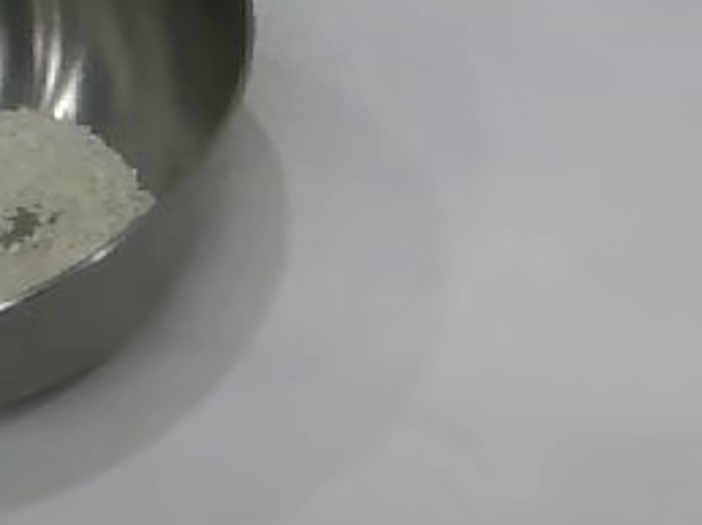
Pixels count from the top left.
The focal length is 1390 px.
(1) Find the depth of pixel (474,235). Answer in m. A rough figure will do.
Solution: 0.41 m
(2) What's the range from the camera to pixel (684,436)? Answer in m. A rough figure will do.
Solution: 0.36 m
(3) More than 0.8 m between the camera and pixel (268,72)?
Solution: no
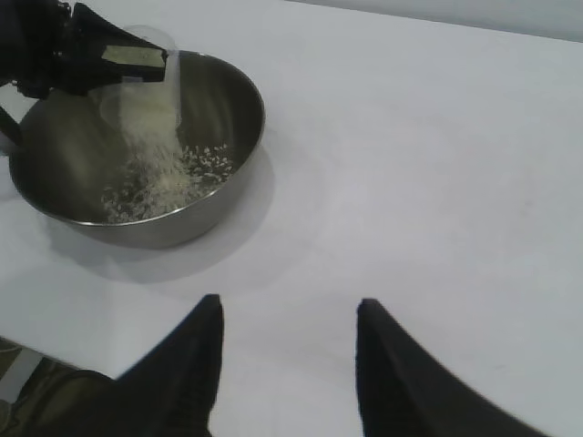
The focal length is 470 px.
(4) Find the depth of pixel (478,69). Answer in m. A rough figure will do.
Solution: 0.51 m
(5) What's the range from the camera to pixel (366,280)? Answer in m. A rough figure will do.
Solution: 0.35 m
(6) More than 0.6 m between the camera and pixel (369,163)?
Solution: no
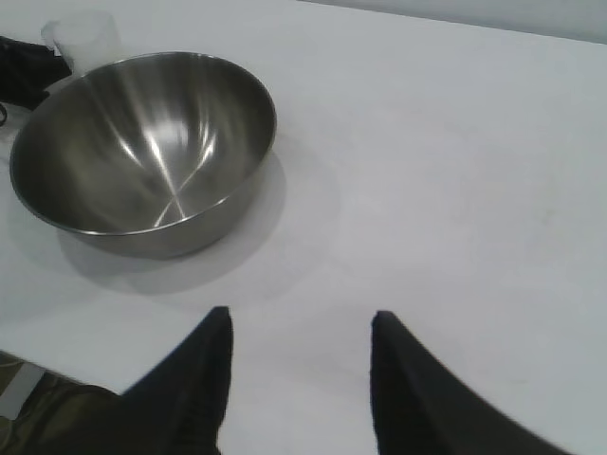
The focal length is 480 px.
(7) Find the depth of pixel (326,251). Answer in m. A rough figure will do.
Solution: 0.37 m
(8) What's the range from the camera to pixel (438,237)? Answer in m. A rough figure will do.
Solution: 0.38 m
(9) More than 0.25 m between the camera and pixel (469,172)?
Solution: yes
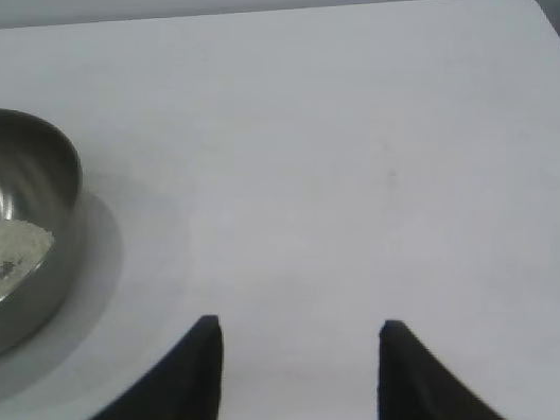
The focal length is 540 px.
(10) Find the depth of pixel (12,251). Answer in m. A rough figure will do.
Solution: 0.39 m
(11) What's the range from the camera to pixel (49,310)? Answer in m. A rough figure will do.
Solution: 0.34 m
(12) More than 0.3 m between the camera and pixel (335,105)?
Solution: yes
